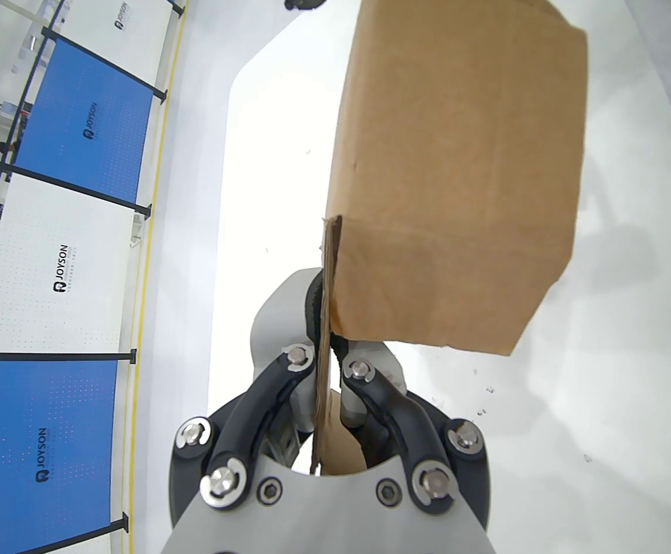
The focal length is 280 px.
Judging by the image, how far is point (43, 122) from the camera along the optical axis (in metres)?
2.034

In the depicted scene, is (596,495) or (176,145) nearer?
(596,495)

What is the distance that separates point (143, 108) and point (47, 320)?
215.5 cm

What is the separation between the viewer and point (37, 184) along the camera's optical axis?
1952 mm

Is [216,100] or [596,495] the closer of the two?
[596,495]

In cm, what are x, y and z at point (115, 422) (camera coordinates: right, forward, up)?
(-175.6, 203.2, -115.4)

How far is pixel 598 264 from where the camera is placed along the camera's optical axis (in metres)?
0.205

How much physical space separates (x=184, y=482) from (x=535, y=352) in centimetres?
25.0

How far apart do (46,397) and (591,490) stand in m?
2.818

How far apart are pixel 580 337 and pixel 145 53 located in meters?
4.079

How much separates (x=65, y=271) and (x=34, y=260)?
7.87 inches

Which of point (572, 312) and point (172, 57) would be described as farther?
point (172, 57)

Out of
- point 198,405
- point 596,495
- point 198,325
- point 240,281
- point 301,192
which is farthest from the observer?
point 198,325

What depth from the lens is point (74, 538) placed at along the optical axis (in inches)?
64.70

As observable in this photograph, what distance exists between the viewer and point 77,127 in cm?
222.2

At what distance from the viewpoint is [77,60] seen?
2264mm

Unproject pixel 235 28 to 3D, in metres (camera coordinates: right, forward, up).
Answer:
(-0.783, 2.188, 1.963)

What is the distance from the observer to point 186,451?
2.55 inches

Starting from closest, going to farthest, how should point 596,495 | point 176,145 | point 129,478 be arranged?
1. point 596,495
2. point 129,478
3. point 176,145

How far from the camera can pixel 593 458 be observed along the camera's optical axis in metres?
0.181

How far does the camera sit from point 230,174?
549 millimetres

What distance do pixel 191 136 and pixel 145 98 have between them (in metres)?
1.058

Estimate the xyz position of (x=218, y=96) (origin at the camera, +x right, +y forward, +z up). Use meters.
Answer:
(-0.874, 2.103, 1.357)
